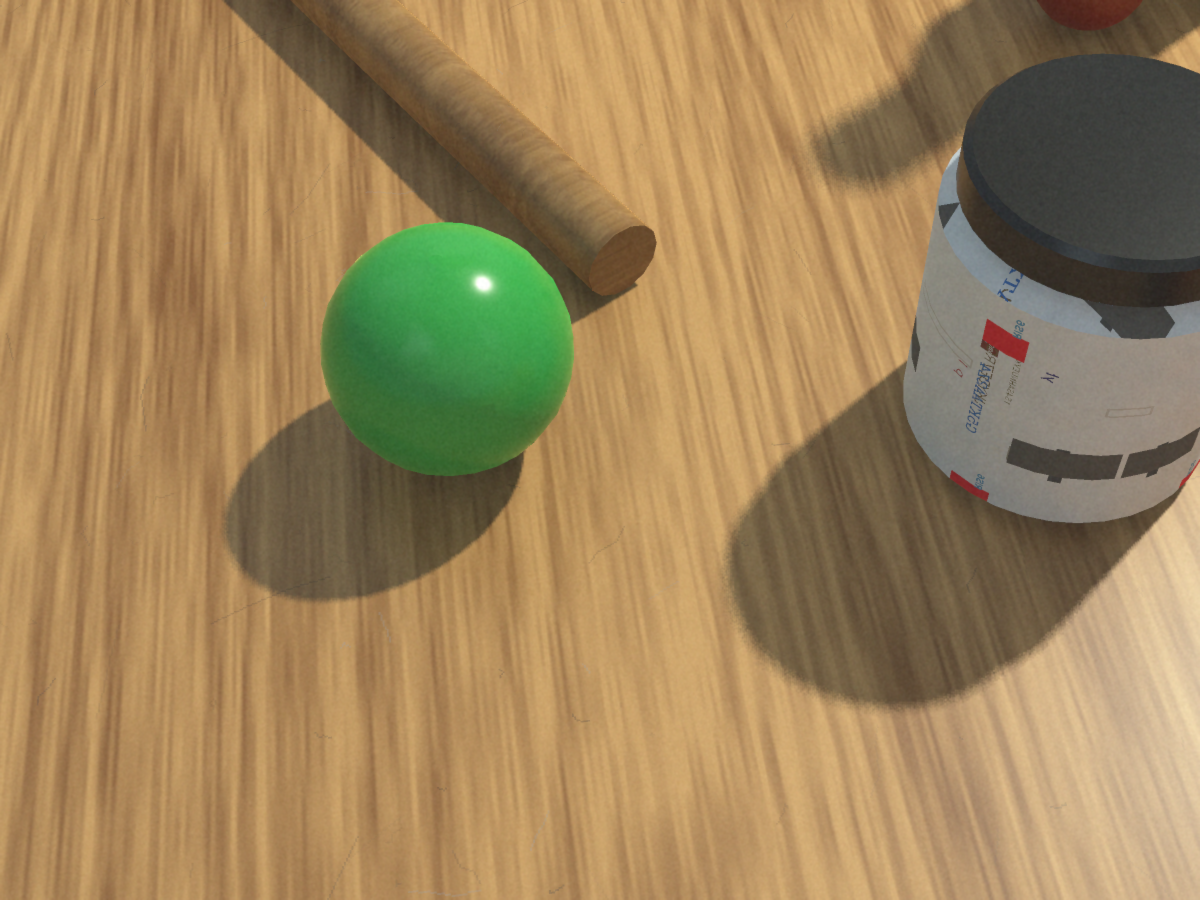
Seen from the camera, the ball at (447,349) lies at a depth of 40.9cm.
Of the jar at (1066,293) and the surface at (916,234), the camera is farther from the surface at (916,234).
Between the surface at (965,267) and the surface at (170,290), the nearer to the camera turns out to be the surface at (965,267).
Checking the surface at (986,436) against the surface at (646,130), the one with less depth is the surface at (986,436).
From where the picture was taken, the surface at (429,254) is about 41.7cm away.
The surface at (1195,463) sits 44.0cm from the camera.
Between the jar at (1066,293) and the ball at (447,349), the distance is 14.7cm.
